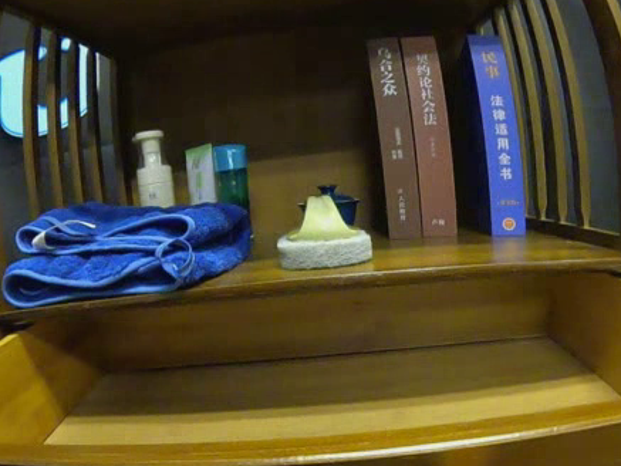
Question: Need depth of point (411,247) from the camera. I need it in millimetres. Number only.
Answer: 412

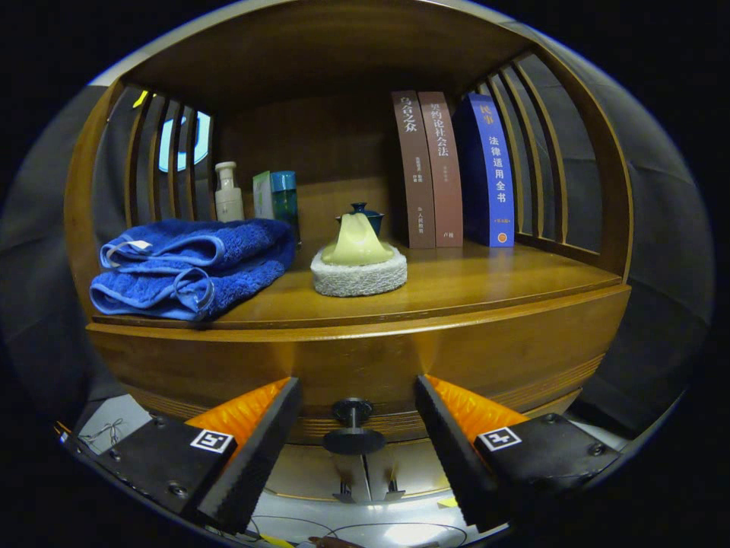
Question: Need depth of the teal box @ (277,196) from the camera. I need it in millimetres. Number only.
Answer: 330

